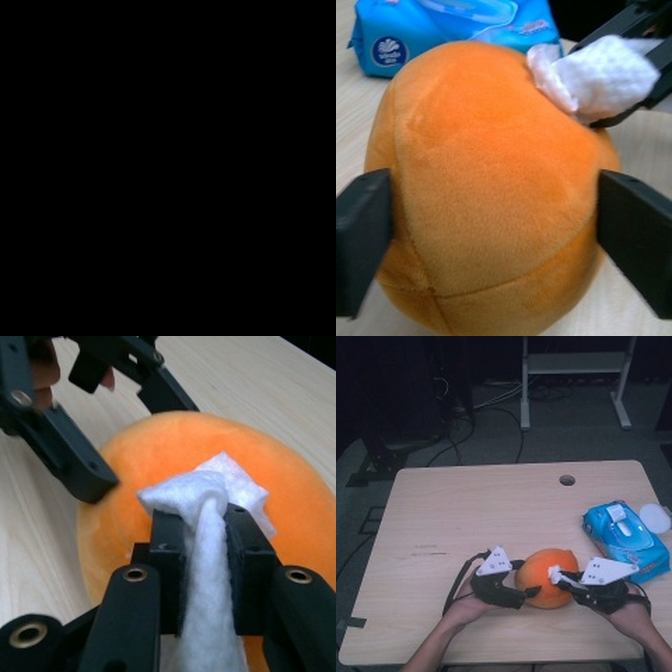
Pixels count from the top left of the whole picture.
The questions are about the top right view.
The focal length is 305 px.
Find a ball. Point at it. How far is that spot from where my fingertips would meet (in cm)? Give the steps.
Where the fingertips would meet: pixel (492, 188), depth: about 11.4 cm
Ball: pixel (485, 195), depth: about 8.0 cm
Forward = object depth - fingertip depth = 8.0 - 11.4 = -3.4 cm
Right of the fingertips: about -0.5 cm
Down from the fingertips: about 0.0 cm
Distance = sqrt(forward^2 + right^2 + down^2) = sqrt((-3.4)^2 + (-0.5)^2 + 0.0^2) = 3.4 cm
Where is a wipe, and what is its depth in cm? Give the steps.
Pixel: (597, 75)
Edge pixels: (593, 43), (603, 117)
Size in the image = sqrt((603 - 593)^2 + (117 - 43)^2) = 75 px
Physical size: about 2.7 cm
Depth = focal length * physical size / size in the image = 305 * 2.7 / 75 = 11.0 cm
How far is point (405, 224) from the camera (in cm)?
8.5
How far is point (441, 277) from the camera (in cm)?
8.0
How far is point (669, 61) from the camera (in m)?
0.106
